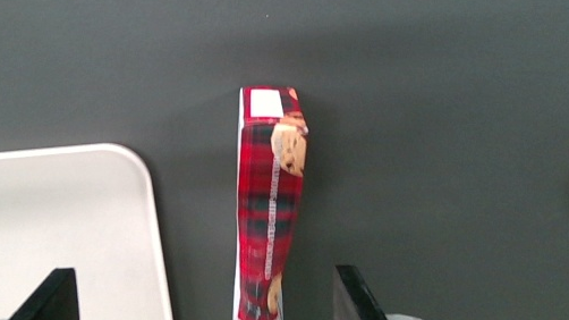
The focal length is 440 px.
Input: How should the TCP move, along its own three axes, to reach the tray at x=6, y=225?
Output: left by 17.1 cm, down by 5.8 cm, forward by 18.4 cm
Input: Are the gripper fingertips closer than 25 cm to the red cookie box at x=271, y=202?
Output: yes
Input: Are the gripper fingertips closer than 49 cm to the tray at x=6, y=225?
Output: yes
